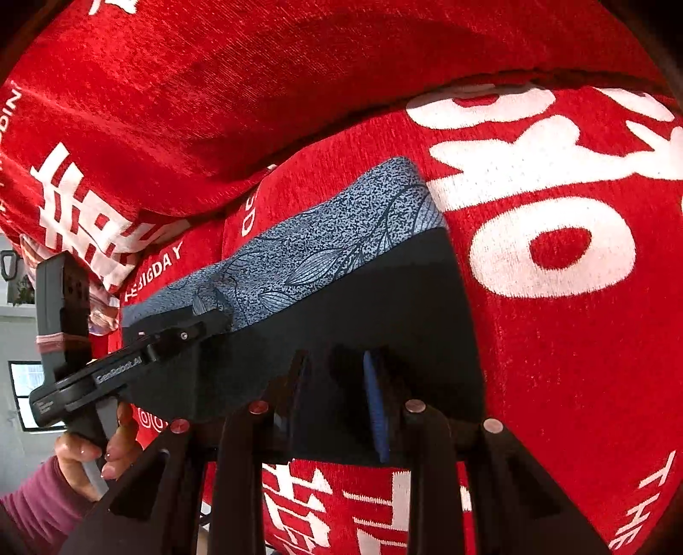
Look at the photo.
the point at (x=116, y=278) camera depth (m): 0.412
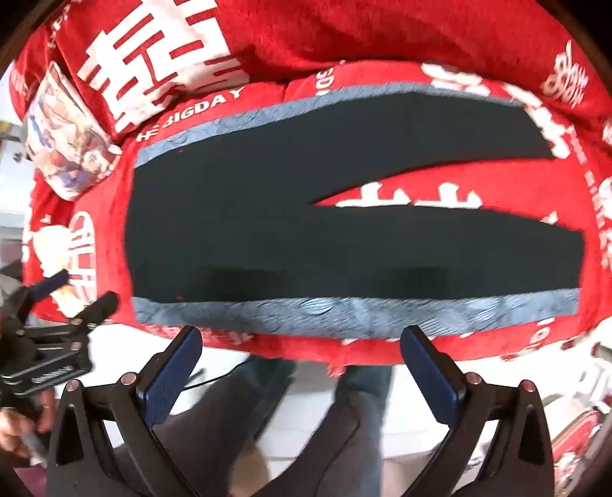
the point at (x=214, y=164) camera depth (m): 0.335
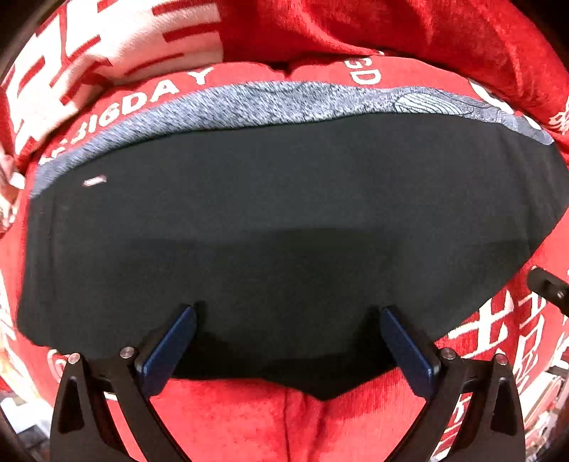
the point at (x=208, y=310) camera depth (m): 0.115
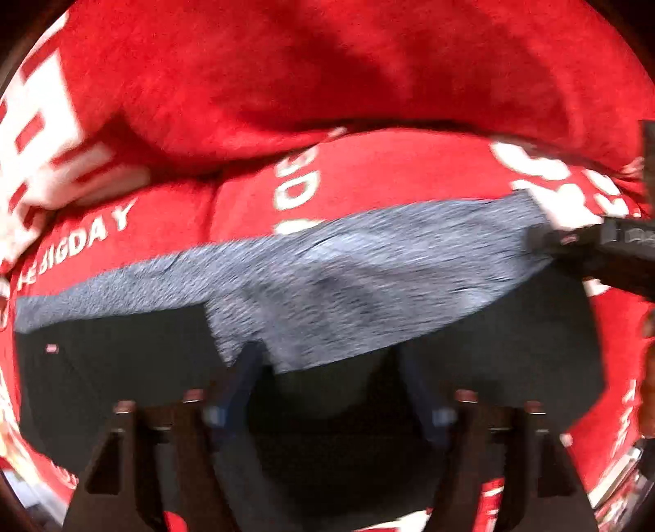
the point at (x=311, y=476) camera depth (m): 0.103
